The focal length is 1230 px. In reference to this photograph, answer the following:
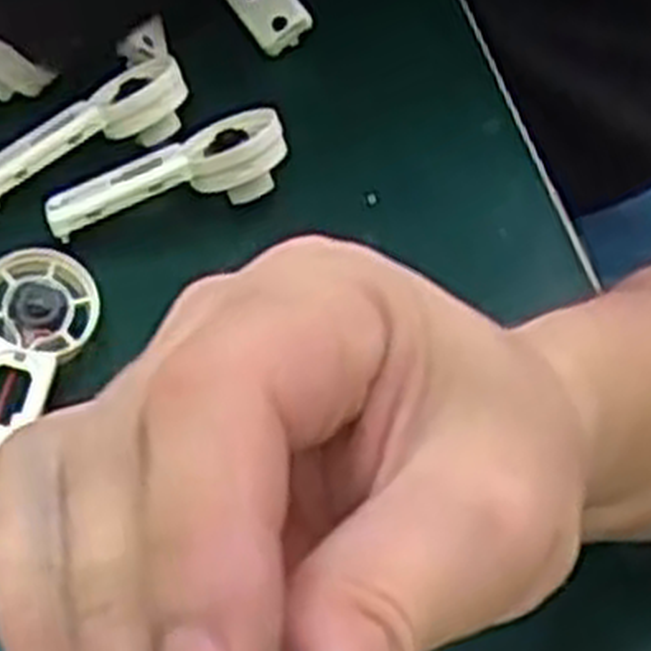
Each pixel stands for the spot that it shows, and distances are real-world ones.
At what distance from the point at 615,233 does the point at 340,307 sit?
0.691 meters

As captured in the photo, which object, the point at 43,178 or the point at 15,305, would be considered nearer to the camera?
the point at 15,305

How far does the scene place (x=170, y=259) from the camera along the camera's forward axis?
1.508 ft

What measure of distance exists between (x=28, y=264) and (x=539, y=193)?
0.643ft

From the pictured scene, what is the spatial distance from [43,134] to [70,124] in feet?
0.036

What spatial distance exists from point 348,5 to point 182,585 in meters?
0.427

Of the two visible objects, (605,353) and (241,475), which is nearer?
(241,475)

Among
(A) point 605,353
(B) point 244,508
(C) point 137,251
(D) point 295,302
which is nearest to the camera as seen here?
(B) point 244,508

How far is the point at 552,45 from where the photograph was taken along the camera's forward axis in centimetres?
65.7

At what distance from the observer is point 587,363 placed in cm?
25.9

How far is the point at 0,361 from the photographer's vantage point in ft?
1.297

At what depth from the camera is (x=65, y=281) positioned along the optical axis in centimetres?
42.5

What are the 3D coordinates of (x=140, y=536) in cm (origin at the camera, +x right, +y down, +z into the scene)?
(-2.3, 2.7, 15.3)

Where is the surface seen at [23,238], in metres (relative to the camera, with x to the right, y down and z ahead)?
(-0.119, -0.034, 0.475)

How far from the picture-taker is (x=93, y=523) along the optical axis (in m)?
0.162

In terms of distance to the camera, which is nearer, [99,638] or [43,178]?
[99,638]

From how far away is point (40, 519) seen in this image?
6.72 inches

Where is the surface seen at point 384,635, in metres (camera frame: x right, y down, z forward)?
(0.008, 0.043, 0.172)

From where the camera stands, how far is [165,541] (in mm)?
148

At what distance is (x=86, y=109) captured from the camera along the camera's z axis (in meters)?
0.474

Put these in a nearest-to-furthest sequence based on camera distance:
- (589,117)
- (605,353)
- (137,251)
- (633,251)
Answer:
(605,353), (137,251), (589,117), (633,251)

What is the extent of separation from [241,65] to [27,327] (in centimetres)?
16.5

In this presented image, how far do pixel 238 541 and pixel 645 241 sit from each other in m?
0.755
